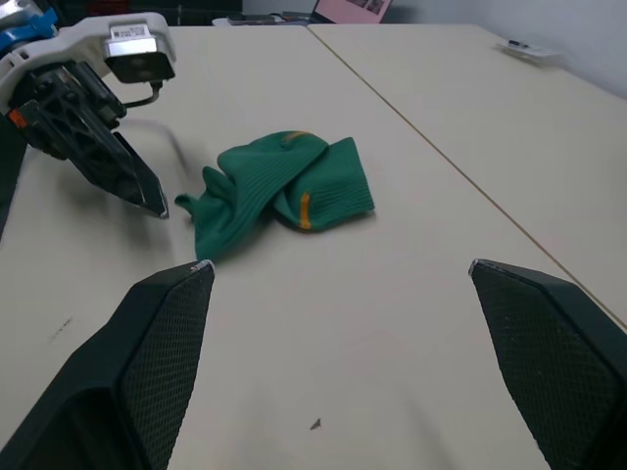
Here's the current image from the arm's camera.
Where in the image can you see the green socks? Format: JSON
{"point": [279, 186]}

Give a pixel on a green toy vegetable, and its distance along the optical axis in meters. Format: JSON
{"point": null, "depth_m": null}

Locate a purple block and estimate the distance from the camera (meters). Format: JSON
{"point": null, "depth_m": null}

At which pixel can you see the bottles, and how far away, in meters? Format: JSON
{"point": null, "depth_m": null}

